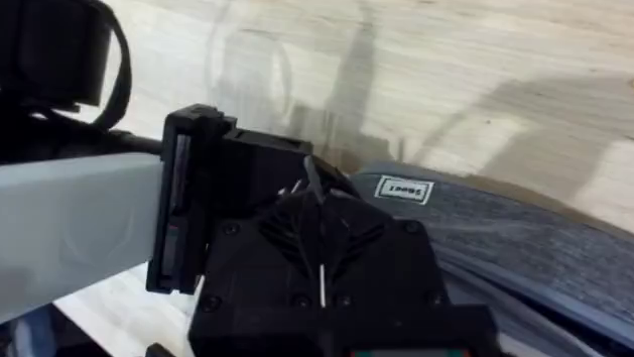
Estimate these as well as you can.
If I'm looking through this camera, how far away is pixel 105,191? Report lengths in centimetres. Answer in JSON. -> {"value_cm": 16.0}
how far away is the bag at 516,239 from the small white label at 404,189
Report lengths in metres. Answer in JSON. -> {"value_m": 0.074}
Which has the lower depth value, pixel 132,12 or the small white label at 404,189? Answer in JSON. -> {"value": "small white label at 404,189"}
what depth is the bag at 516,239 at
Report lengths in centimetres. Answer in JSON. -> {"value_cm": 21.6}
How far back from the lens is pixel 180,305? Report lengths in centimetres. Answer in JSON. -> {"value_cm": 42.9}
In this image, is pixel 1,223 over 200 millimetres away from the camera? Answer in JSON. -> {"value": false}
